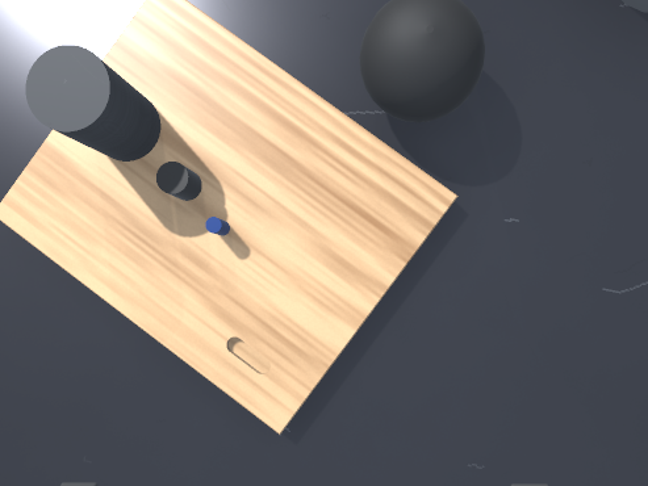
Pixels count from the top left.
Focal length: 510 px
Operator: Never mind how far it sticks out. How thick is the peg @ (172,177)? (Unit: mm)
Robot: about 12 mm
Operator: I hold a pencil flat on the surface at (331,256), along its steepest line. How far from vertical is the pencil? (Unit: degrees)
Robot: about 90°
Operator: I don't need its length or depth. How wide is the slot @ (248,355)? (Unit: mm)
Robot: about 6 mm
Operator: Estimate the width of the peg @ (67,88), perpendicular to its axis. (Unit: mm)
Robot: about 27 mm
